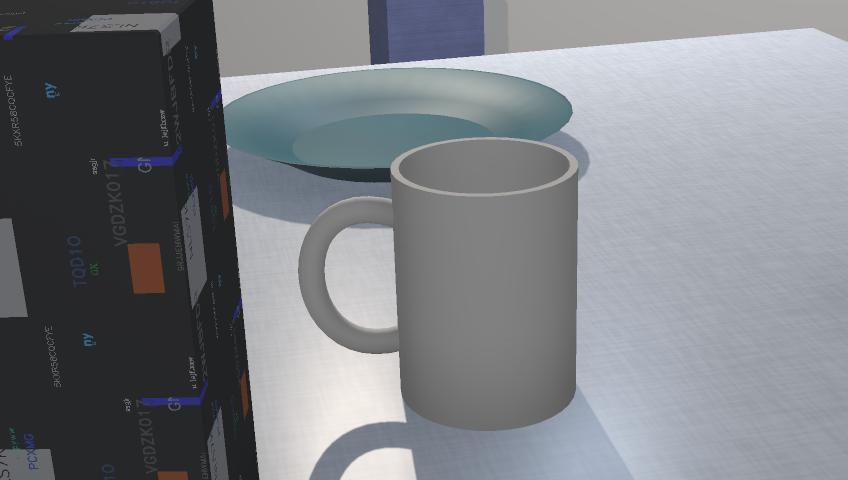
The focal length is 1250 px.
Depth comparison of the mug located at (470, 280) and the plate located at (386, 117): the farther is the plate.
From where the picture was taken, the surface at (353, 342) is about 47.9 centimeters away.
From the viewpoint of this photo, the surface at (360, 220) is 46.1 centimeters away.
